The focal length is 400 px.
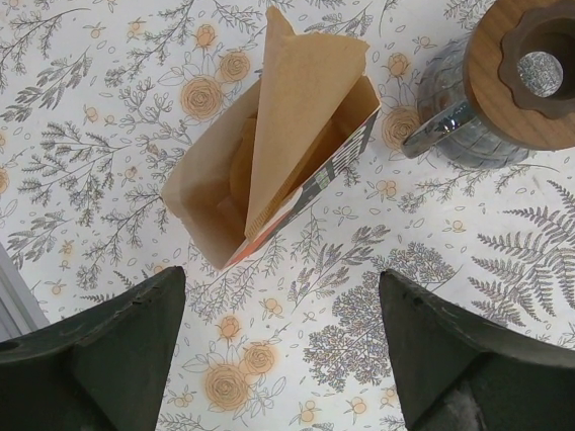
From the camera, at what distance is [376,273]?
0.343 m

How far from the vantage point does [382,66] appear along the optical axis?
34.3cm

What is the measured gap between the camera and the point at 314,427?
0.348 m

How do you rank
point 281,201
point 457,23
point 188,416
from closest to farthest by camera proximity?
1. point 281,201
2. point 457,23
3. point 188,416

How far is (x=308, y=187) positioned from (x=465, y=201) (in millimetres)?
148

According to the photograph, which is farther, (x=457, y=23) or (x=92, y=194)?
(x=92, y=194)

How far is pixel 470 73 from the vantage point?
232 millimetres

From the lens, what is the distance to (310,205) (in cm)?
34.9

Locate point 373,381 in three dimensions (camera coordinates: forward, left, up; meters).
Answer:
(0.343, -0.075, -0.147)

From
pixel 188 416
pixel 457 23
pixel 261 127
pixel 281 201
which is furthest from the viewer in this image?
pixel 188 416

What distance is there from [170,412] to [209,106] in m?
0.286

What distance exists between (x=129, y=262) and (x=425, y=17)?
0.342m

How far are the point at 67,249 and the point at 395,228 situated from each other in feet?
1.006

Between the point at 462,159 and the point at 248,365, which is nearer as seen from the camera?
the point at 462,159

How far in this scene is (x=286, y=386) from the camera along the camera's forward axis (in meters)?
0.351

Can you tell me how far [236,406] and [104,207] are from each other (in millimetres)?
222

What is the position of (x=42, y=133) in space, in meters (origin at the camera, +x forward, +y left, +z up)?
(0.376, 0.236, 0.079)

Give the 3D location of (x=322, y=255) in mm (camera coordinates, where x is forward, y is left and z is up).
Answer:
(348, -31, -35)

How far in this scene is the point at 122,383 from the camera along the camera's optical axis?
0.092 m

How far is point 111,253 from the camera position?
1.210ft

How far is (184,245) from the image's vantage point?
1.185 ft

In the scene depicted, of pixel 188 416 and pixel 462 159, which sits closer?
pixel 462 159

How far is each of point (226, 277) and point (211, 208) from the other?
0.089 m
